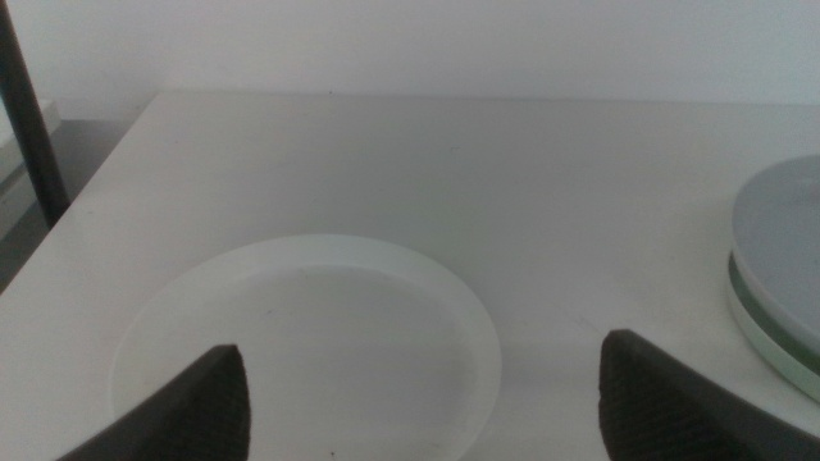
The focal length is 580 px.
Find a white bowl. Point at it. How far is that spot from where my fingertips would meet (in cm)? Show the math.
Where the fingertips would meet: at (428, 381), depth ≈ 11.9 cm
White bowl: at (308, 339), depth ≈ 33.0 cm
Ahead = object depth - fingertip depth = 33.0 - 11.9 = 21.1 cm
Right of the fingertips ≈ -6.2 cm
Down from the fingertips ≈ 3.1 cm
Total distance = sqrt(ahead^2 + right^2 + down^2) = sqrt(21.1^2 + (-6.2)^2 + 3.1^2) = 22.2 cm
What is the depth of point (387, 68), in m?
0.613
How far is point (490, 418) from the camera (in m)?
0.292
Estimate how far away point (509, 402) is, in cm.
30.0
